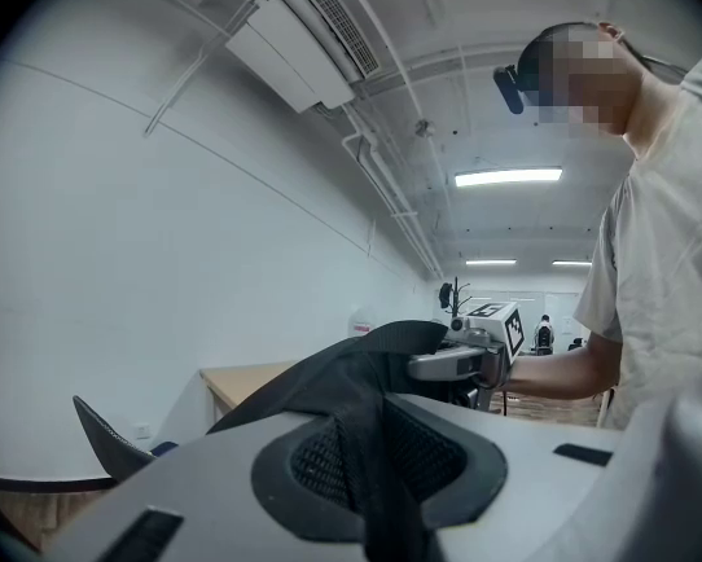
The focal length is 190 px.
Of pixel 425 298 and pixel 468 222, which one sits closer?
pixel 468 222

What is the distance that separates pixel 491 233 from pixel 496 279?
132.8cm

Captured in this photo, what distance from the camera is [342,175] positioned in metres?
2.287

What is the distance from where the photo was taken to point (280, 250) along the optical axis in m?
1.588

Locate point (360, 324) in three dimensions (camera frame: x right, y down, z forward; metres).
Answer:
(0.114, 0.526, 2.319)

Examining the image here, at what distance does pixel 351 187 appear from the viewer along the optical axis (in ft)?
8.029

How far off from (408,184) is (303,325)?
117.03 inches

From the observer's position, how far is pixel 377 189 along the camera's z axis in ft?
7.373

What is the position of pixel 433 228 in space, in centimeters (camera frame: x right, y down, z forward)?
(202.5, -133.4, 455.4)

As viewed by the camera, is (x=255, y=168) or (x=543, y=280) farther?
(x=543, y=280)

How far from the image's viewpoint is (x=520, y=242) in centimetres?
385.2

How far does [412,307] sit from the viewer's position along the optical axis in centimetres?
462.6

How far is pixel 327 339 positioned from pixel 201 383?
126.0cm

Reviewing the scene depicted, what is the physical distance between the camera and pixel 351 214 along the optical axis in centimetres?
246.2

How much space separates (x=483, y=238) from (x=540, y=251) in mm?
1799

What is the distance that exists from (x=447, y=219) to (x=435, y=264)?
3.683 ft

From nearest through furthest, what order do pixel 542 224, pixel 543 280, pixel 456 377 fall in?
1. pixel 456 377
2. pixel 542 224
3. pixel 543 280

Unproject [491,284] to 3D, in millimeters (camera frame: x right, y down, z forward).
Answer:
(3853, 42, 4613)

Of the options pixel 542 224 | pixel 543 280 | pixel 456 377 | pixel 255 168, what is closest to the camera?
pixel 456 377

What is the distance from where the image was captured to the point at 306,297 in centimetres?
182.3

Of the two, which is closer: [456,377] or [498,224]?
[456,377]

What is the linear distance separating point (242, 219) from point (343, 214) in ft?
4.195

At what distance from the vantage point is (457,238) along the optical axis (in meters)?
4.694
